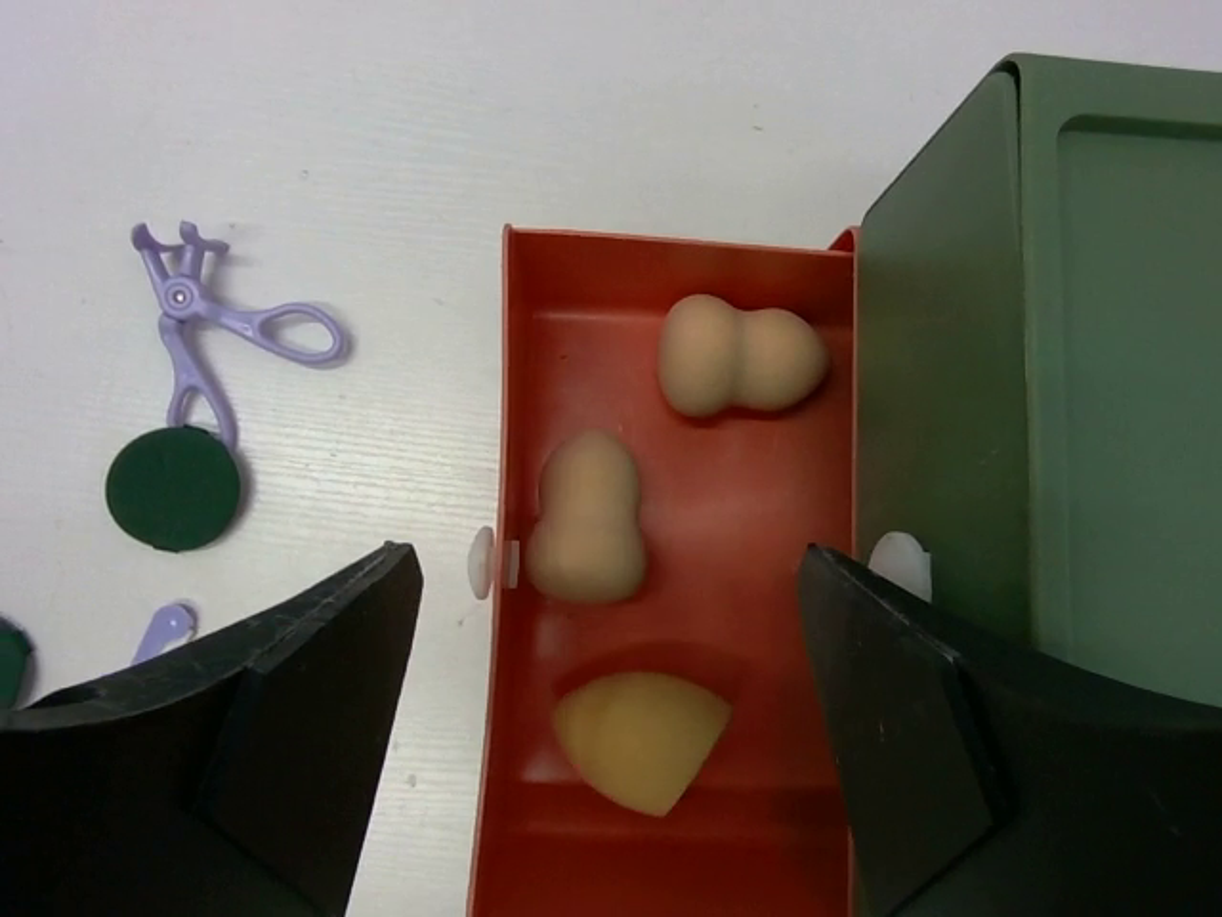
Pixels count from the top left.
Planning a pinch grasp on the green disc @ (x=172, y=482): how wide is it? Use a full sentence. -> The green disc @ (x=172, y=482) is approximately 53 mm in width.
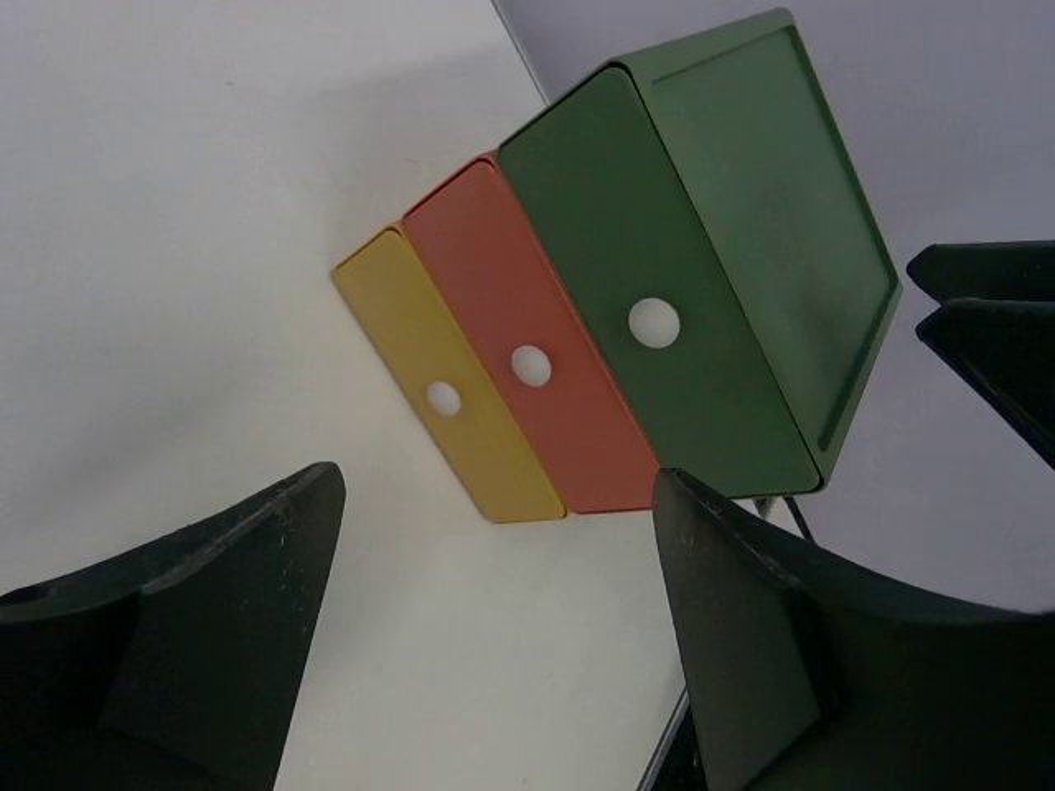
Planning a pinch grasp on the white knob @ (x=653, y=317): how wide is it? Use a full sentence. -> The white knob @ (x=653, y=317) is approximately 21 mm in width.
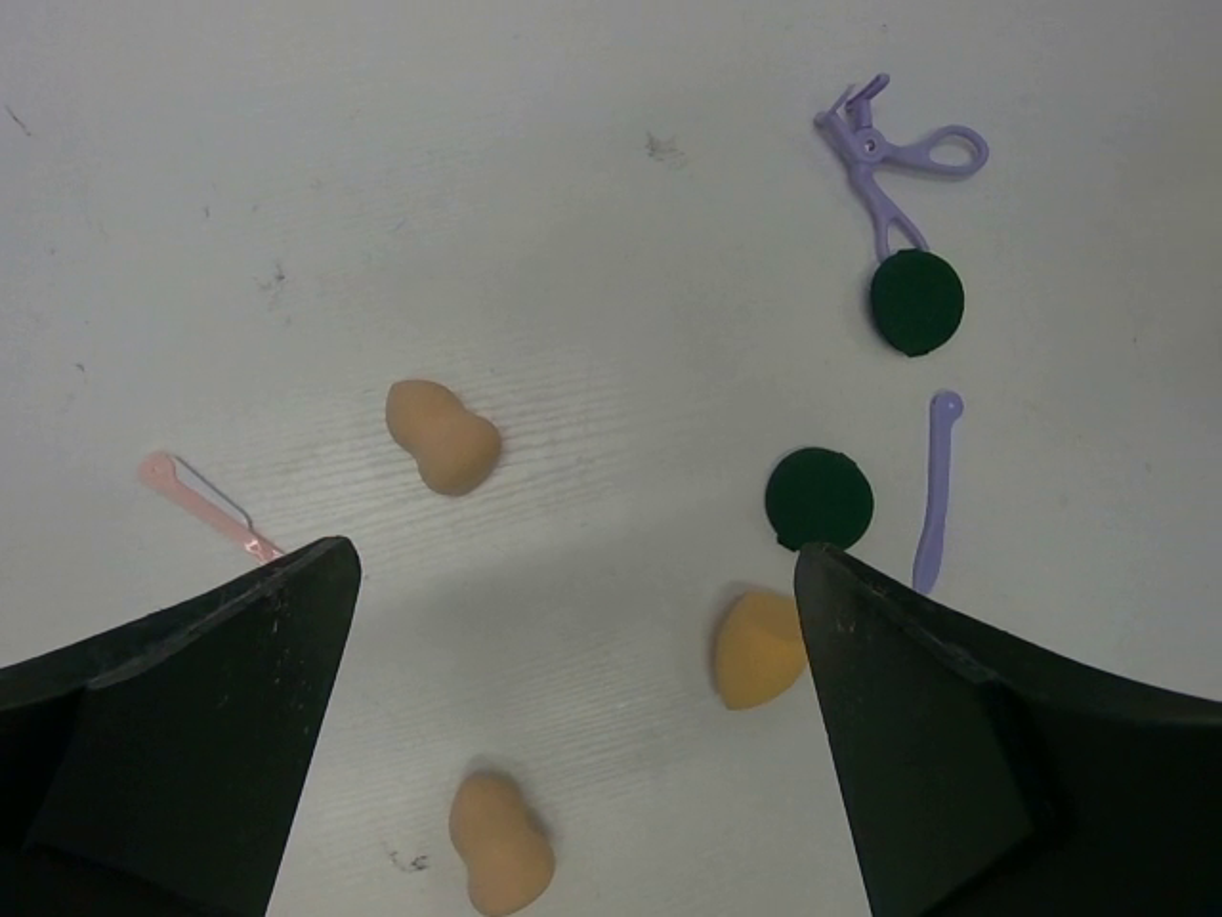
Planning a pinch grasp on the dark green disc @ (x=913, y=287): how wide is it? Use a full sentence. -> The dark green disc @ (x=913, y=287) is approximately 50 mm in width.
